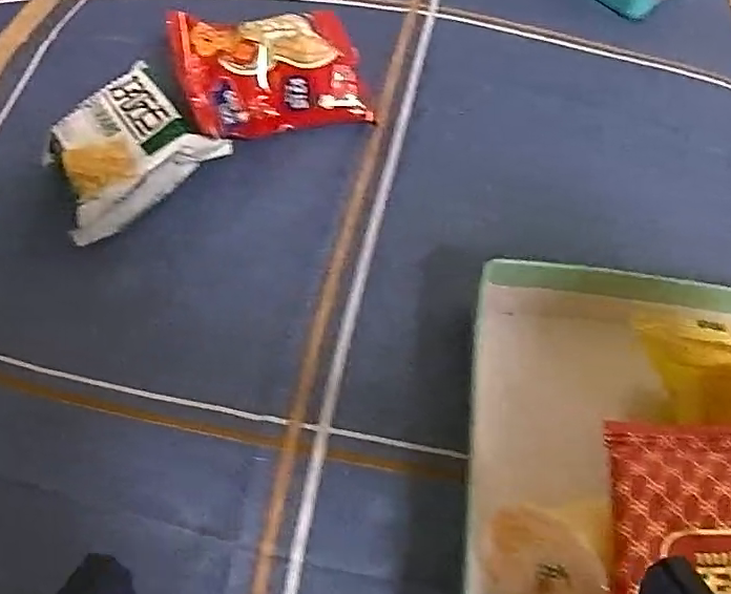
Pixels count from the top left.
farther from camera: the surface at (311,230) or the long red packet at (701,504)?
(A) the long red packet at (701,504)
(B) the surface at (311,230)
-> B
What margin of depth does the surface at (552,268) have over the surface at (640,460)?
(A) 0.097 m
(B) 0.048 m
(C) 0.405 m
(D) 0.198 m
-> B
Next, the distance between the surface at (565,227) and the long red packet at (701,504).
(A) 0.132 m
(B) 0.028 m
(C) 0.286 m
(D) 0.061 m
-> A
